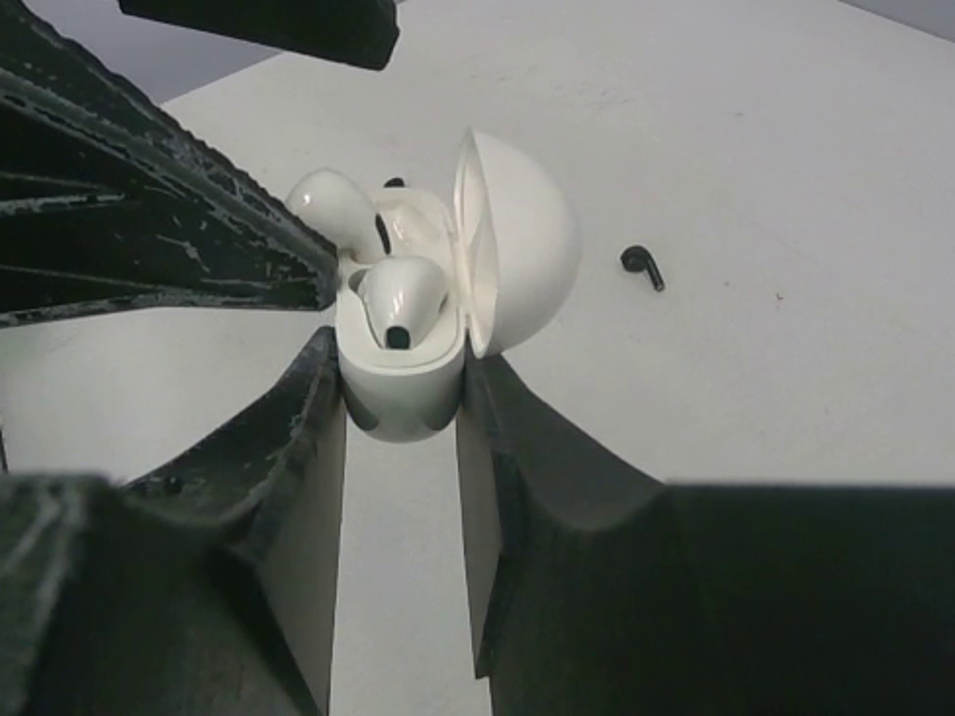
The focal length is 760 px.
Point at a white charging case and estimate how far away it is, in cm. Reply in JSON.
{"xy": [507, 249], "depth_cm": 11.1}
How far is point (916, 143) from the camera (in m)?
0.49
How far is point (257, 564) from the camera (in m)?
0.06
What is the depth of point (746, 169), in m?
0.50
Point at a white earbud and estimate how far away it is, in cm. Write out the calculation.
Pixel: (402, 290)
Endpoints: (403, 257), (403, 349)
Apparent size = 349 - 257 = 92 px
Actual size ≈ 1.5 cm
Depth = focal length * actual size / apparent size = 760 * 1.5 / 92 = 12.4 cm
